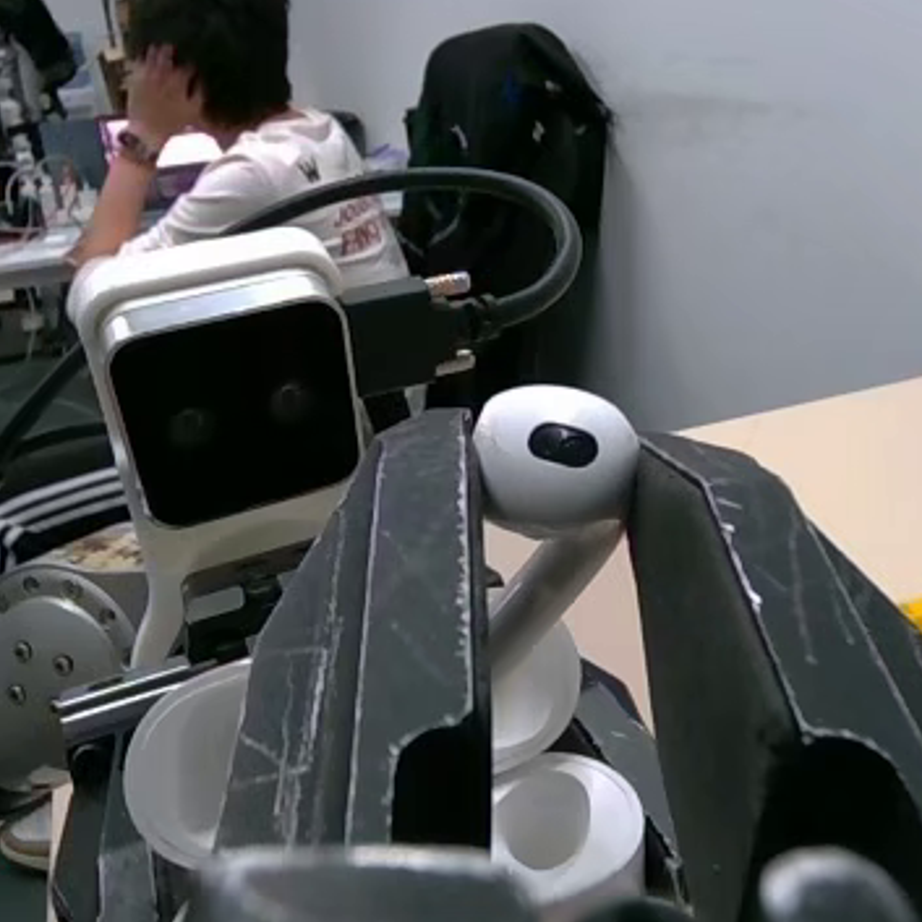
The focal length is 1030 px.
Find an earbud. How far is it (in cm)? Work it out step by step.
Position in the image: (557, 447)
Edge pixels: (556, 387), (556, 534)
Apparent size = 534 − 387 = 147 px
Actual size ≈ 1.5 cm
Distance = focal length × actual size / apparent size = 1030 × 1.5 / 147 = 10.5 cm
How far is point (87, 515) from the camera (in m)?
0.273
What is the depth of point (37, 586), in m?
0.264
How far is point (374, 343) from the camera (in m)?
0.199
